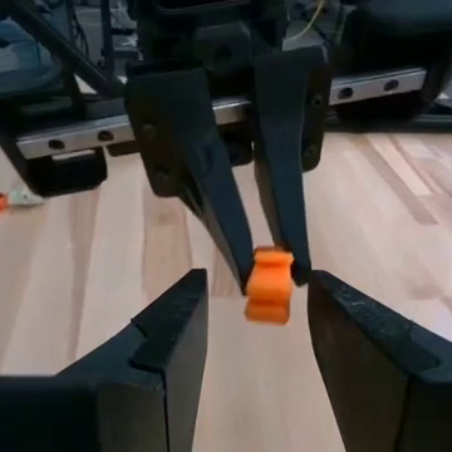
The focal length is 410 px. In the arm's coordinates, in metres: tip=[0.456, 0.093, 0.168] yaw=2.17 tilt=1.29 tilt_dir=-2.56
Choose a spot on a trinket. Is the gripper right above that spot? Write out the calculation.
Trinket: pixel (268, 283)
Where the gripper would land: (267, 294)
Gap right in the picture ~ 0.001 m
Gap up in the picture ~ 0.003 m
Picture right, in the arm's axes = (cos(yaw), sin(yaw)) = (cos(2.17), sin(2.17)) = (-0.564, 0.826)
Picture up, in the arm's axes = (-sin(yaw), cos(yaw)) = (-0.826, -0.564)
Move = gap right * picture right + gap up * picture up = 0.001 * (-0.564, 0.826) + 0.003 * (-0.826, -0.564) = (-0.003, -0.001) m
New position = tip + move = (0.456, 0.093) + (-0.003, -0.001) = (0.453, 0.092) m
Distance to move = sqrt((-0.003)**2 + (-0.001)**2) = 0.003 m
Lined up (within 0.02 m)? 0.003 < 0.02, so yes
